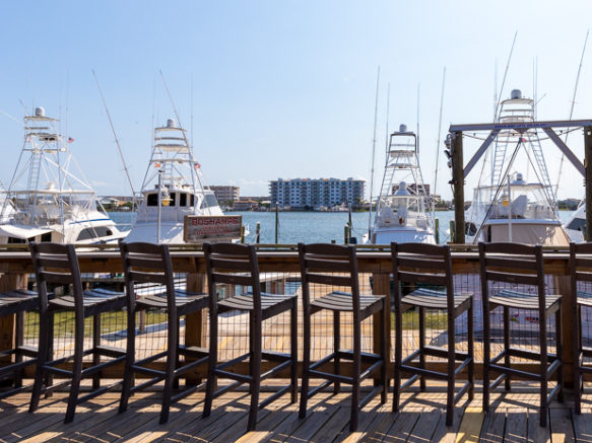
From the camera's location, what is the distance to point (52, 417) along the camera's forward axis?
3458mm

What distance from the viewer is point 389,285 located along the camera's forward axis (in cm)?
357

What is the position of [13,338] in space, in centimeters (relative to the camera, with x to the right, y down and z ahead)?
(-211, 86, 407)

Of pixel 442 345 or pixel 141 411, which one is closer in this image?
pixel 141 411

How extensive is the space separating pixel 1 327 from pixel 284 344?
2.80m

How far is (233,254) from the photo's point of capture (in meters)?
3.19

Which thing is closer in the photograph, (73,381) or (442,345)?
(73,381)

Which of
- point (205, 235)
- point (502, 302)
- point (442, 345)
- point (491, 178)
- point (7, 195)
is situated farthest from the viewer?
point (7, 195)

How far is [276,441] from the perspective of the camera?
9.55 feet

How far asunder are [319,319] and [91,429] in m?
4.30

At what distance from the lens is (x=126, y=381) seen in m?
3.42

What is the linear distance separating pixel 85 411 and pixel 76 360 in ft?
1.30

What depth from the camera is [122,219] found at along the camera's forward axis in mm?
83923

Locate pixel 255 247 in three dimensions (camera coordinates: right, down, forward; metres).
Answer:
(-0.25, 0.17, 3.32)

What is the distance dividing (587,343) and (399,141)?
46.8ft

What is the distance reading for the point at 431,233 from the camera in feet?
59.3

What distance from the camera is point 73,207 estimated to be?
81.8 ft

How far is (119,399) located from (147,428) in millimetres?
634

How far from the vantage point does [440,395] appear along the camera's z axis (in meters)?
3.48

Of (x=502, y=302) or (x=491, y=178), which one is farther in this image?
(x=491, y=178)

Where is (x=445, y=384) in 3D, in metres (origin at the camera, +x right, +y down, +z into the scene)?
(1.15, 1.23, 3.73)

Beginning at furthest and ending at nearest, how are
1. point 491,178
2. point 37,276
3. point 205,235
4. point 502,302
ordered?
point 491,178
point 205,235
point 37,276
point 502,302

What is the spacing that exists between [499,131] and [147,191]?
1581 centimetres
